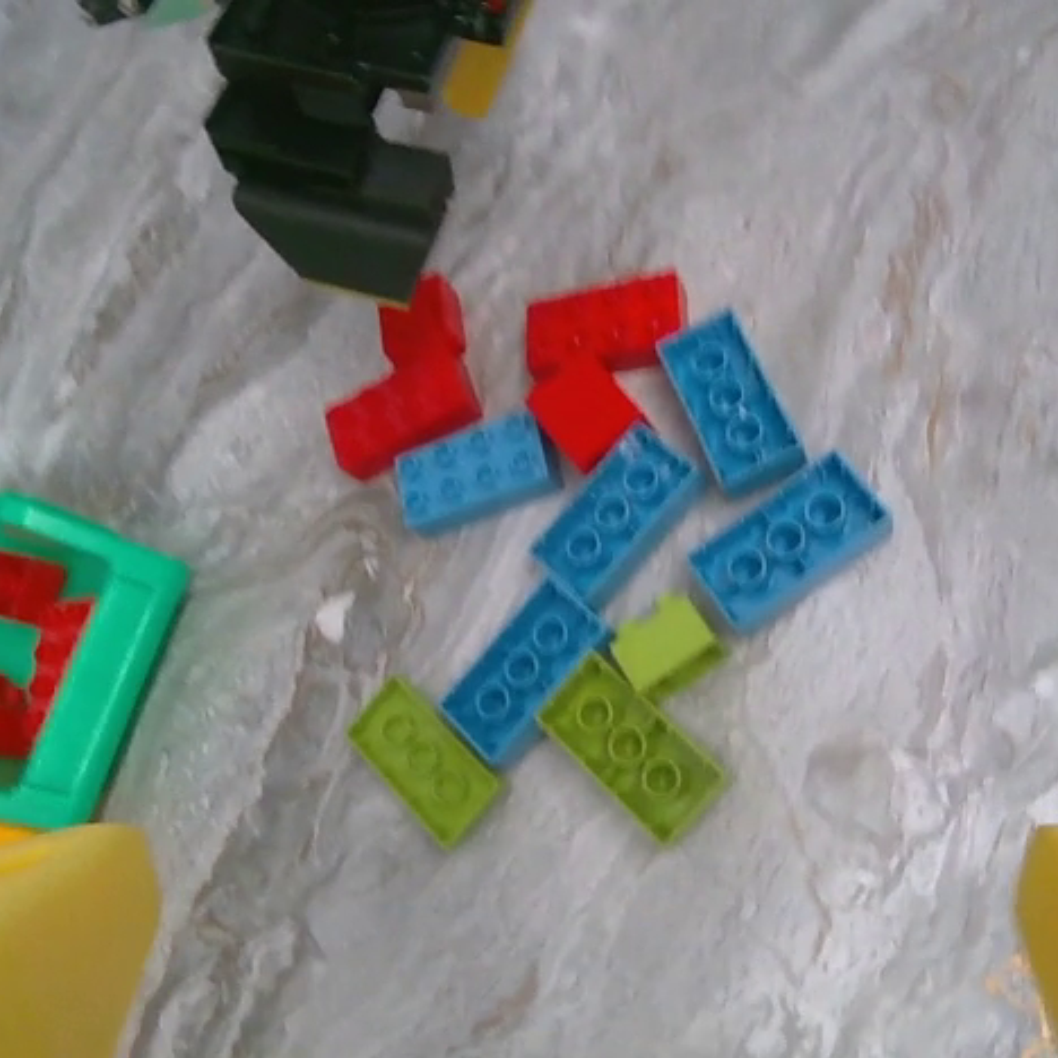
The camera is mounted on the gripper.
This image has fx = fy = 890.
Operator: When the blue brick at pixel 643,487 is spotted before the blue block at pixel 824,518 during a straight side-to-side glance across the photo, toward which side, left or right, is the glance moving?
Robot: right
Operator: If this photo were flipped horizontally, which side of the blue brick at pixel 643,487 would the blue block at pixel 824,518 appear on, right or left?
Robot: left
